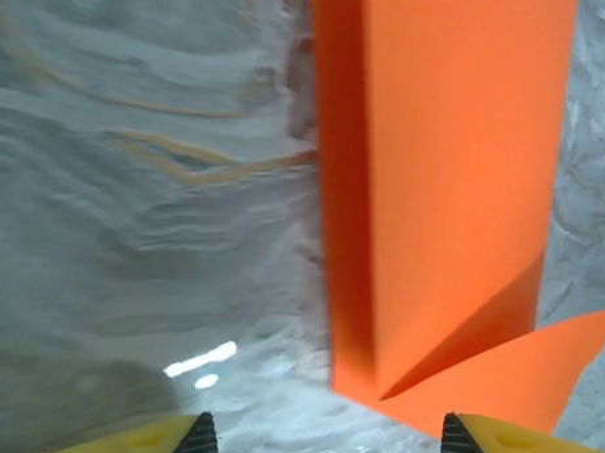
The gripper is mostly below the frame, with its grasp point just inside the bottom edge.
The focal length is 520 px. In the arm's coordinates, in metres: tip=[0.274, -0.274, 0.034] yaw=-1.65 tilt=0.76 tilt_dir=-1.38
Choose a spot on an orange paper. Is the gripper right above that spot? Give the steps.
Orange paper: at (444, 26)
Where the gripper would land: (260, 396)
Offset right in the image ≈ 0.050 m
Offset up in the image ≈ 0.076 m
Image right, in the arm's axes = (cos(yaw), sin(yaw)) = (cos(-1.65), sin(-1.65)) = (-0.079, -0.997)
Image up, in the arm's axes = (-sin(yaw), cos(yaw)) = (0.997, -0.079)
Move = offset right · image right + offset up · image up = 0.050 · (-0.079, -0.997) + 0.076 · (0.997, -0.079) = (0.072, -0.056) m
Goal = tip + move = (0.274, -0.274) + (0.072, -0.056) = (0.346, -0.330) m
Length of the move = √(0.072² + (-0.056)²) = 0.091 m
Lined up (within 0.02 m)? 0.091 ≥ 0.02, so no
